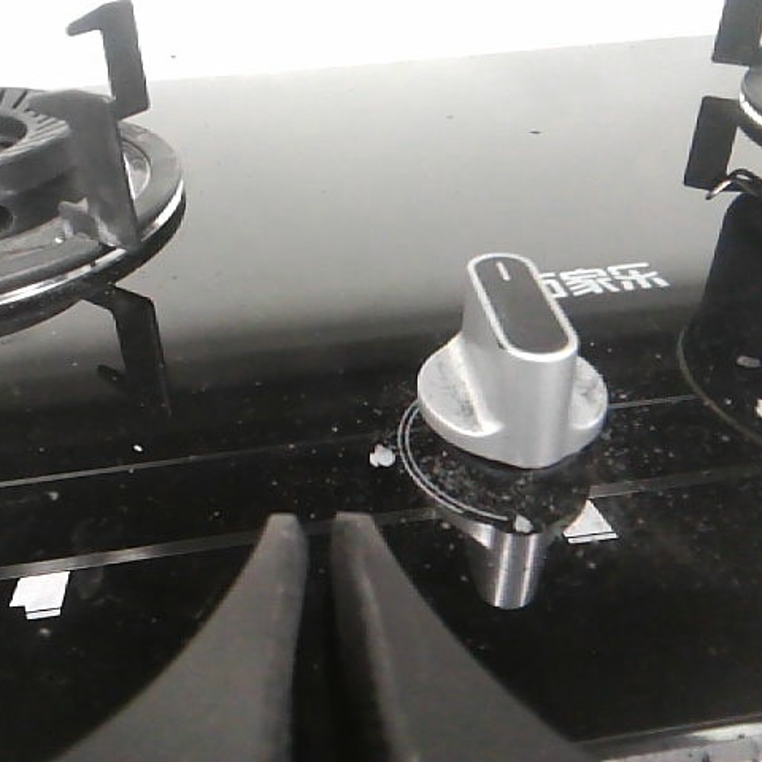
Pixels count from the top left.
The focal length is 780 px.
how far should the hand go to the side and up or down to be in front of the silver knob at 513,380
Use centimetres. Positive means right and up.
+4.1, +1.0
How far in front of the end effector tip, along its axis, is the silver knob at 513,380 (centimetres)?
5.0
